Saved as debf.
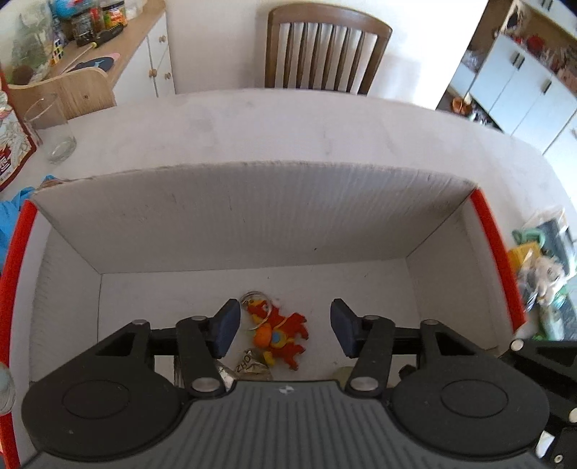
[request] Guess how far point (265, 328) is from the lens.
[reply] Roughly 0.180 meters.
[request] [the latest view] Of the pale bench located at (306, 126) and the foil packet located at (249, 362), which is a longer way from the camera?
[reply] The pale bench.
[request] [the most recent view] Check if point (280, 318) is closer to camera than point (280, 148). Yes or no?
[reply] Yes.
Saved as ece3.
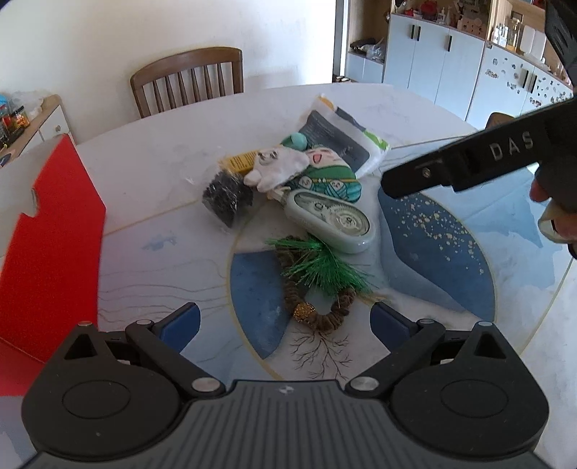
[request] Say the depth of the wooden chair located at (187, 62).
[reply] Roughly 0.829 meters.
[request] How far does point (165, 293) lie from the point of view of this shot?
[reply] Roughly 0.202 meters.
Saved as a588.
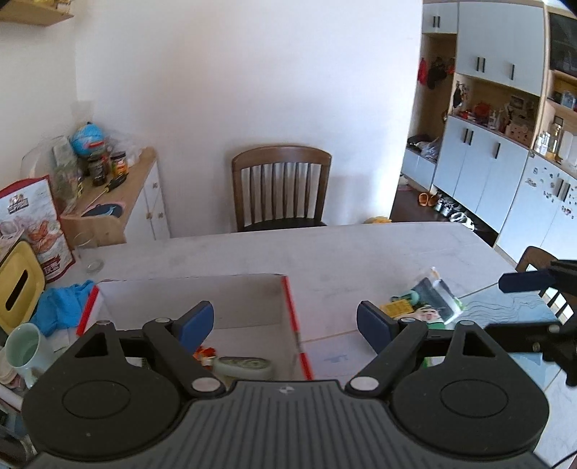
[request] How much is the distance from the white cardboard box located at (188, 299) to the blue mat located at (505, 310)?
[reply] Roughly 0.639 meters.
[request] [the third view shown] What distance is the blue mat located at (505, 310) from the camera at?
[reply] Roughly 0.440 meters.
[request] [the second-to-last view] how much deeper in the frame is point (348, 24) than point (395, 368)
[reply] Roughly 2.143 meters.
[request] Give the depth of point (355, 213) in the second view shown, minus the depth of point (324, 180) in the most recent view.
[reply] -0.988 meters.
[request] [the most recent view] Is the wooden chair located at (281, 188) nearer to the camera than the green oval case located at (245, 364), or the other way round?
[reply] The green oval case.
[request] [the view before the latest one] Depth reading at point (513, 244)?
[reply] Roughly 0.229 meters.
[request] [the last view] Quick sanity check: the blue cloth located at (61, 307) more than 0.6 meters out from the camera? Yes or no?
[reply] No.
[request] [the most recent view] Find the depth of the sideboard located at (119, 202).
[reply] Roughly 0.673 meters.
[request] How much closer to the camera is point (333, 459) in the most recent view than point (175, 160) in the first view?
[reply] 0.225 meters.
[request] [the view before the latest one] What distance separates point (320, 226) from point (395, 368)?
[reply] Roughly 0.158 meters.
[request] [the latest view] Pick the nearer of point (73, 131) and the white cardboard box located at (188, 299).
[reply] The white cardboard box located at (188, 299).
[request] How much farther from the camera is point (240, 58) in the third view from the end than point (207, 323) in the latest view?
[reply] 0.701 meters.
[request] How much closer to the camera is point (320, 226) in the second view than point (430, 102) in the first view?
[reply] 0.937 meters.
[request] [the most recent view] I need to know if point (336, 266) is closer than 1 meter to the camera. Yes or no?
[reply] Yes.
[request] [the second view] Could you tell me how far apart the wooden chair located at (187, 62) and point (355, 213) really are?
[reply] Roughly 0.993 meters.
